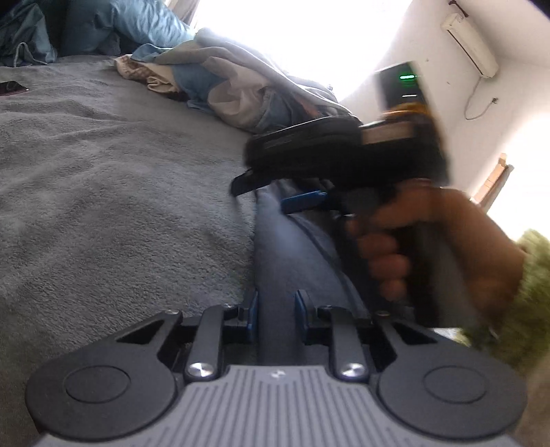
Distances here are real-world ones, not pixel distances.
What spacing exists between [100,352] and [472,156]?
272.0 cm

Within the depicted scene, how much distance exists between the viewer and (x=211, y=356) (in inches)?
2.60

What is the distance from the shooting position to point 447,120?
205.2 centimetres

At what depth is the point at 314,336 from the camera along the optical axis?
3.61 inches

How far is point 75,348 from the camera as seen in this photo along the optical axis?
0.251ft

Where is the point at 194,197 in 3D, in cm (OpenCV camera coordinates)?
(-7.0, -3.1, 20.8)

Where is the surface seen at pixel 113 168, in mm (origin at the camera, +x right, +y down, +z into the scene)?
(-136, -55, 177)

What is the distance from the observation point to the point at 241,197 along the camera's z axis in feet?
0.822

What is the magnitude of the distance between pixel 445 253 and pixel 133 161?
26.2cm

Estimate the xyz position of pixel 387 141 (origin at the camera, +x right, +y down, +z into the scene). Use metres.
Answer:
(0.064, -0.053, 0.131)

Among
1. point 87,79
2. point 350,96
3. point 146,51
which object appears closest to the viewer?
point 87,79

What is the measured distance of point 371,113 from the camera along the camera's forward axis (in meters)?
2.075

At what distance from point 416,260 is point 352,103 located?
91.45 inches

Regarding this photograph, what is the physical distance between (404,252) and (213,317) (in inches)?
5.19

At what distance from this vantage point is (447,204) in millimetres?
138

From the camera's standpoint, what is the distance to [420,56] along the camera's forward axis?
171.2 cm

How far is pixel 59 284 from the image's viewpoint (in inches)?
3.54

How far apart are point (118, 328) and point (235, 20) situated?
112.75 inches

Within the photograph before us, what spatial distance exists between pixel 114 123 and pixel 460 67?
305.6 cm

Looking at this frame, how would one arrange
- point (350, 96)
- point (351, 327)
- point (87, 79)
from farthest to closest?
point (350, 96), point (87, 79), point (351, 327)

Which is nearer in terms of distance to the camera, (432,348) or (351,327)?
(432,348)

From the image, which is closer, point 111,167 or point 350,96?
point 111,167

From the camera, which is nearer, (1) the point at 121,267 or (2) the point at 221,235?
(1) the point at 121,267
